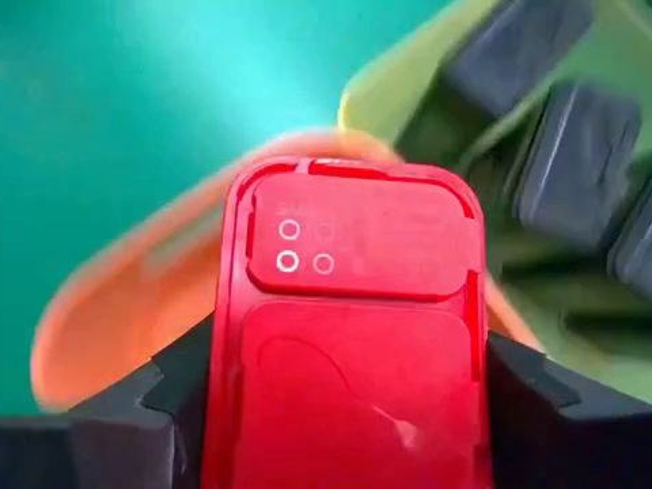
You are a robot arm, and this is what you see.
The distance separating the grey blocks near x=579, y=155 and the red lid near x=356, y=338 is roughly 12.4 cm.
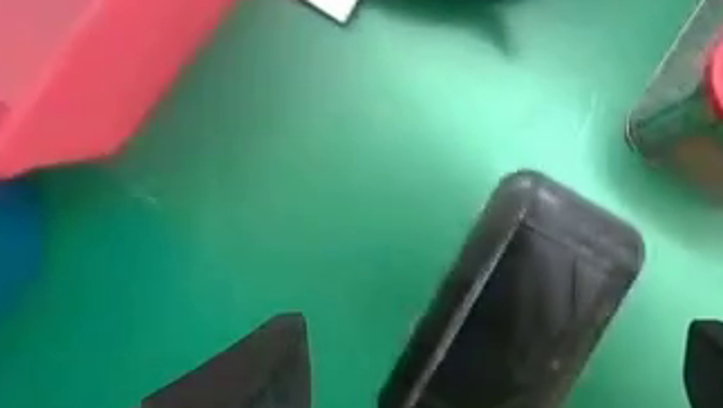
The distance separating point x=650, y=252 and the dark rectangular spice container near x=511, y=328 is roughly 9.7 cm.
